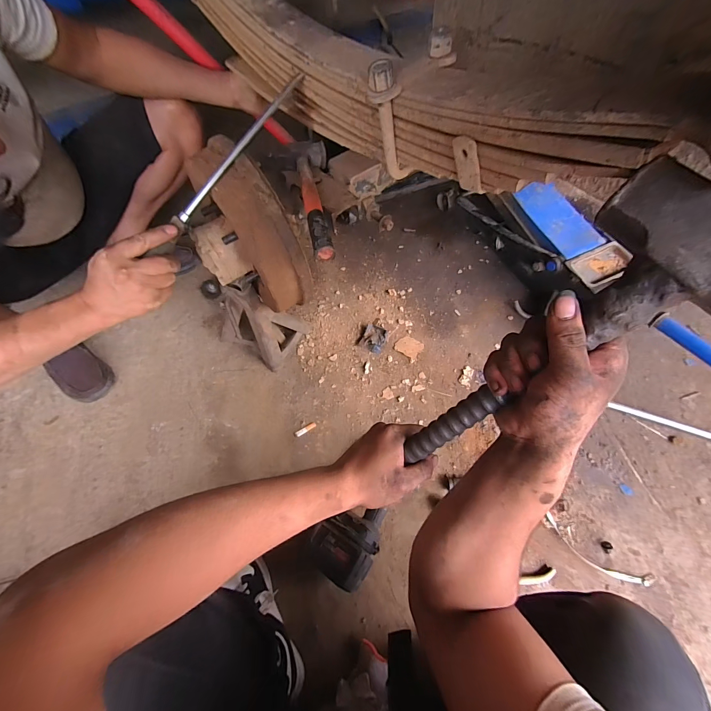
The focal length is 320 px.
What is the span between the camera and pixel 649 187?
0.19m

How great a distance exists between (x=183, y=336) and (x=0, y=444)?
0.45m

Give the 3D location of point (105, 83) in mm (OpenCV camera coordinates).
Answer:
(-464, -503, 596)

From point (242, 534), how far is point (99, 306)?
1.216ft

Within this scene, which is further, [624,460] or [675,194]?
[624,460]

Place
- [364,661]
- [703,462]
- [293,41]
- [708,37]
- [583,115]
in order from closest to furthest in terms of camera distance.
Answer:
[583,115]
[708,37]
[293,41]
[364,661]
[703,462]

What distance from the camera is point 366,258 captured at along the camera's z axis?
986 millimetres

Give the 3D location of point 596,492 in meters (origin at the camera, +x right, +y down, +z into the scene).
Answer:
(0.515, 0.294, 0.688)

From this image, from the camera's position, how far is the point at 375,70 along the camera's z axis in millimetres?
306

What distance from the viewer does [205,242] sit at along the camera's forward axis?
542 mm

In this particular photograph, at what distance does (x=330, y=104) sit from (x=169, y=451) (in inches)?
29.49

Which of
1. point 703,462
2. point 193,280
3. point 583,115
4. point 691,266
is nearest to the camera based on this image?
point 691,266

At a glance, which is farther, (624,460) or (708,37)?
(624,460)

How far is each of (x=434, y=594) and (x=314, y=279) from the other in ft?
2.66

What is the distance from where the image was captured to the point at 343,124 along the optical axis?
0.45m

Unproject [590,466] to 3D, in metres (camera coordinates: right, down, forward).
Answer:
(0.521, 0.245, 0.713)

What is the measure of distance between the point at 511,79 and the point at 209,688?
2.267ft

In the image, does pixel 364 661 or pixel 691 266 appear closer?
pixel 691 266

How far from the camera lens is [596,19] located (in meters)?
0.27

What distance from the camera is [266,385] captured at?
0.81m

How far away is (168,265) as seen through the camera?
0.45 m

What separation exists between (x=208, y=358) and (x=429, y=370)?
22.61 inches

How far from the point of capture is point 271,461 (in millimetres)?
733
